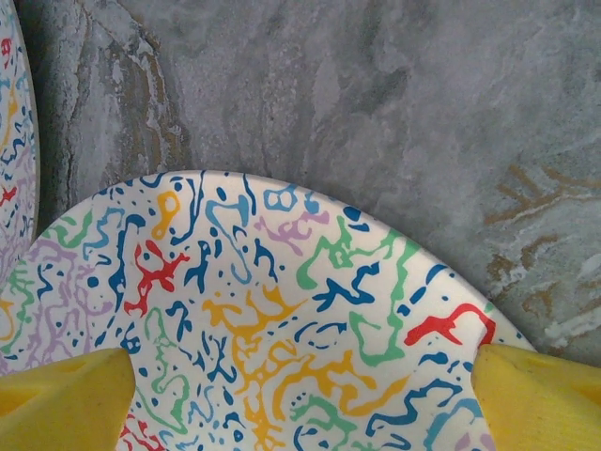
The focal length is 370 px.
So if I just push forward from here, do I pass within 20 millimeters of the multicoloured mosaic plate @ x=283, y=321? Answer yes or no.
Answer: yes
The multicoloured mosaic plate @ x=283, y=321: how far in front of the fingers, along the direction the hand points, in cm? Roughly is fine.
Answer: 2
